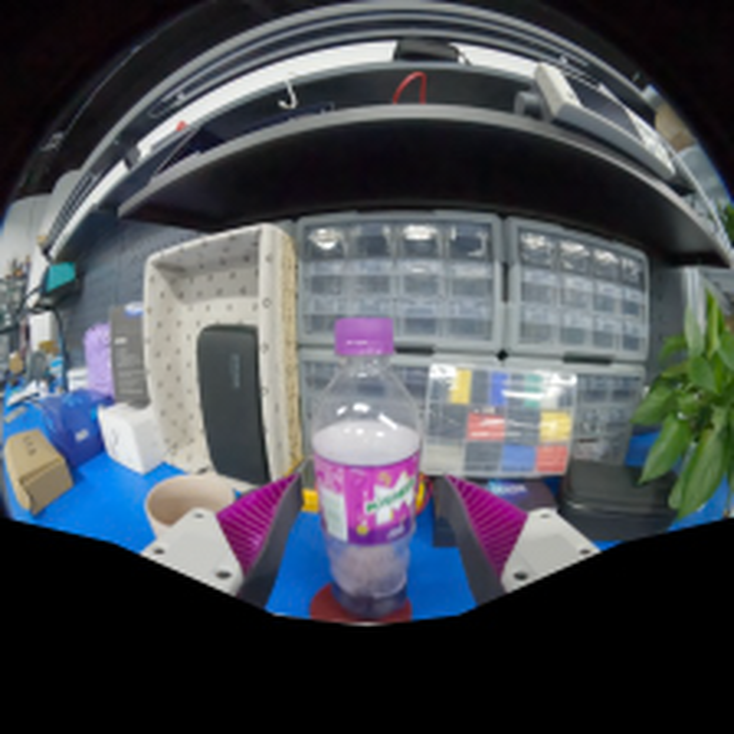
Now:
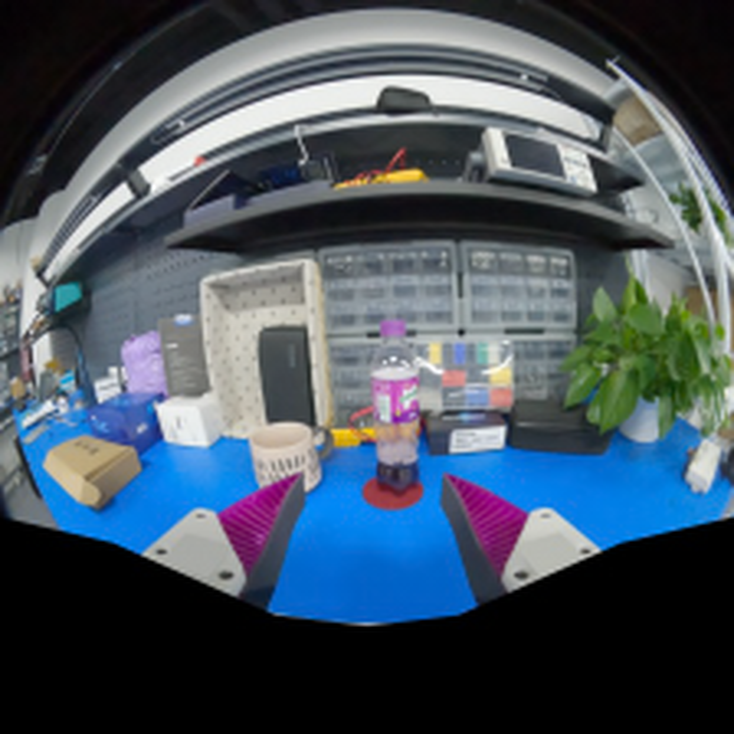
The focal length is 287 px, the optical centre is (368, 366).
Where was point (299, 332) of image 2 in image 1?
[248, 336]
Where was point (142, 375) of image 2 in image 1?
[96, 371]
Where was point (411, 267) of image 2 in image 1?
[432, 248]
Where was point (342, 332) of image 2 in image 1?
[322, 341]
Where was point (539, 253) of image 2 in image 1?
[608, 250]
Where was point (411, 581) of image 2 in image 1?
out of view
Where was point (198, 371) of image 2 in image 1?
[145, 376]
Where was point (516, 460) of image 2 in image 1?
hidden
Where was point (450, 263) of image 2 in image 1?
[491, 248]
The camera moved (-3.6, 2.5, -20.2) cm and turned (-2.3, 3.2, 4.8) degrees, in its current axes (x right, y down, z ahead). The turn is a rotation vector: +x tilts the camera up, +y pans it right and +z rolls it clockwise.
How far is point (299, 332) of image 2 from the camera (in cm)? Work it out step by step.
In image 1: (248, 336)
Lens distortion: too large to triangulate
Estimated depth ~ 49.7 cm
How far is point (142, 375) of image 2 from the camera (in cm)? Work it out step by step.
In image 1: (96, 371)
Lens distortion: too large to triangulate
Estimated depth ~ 58.8 cm
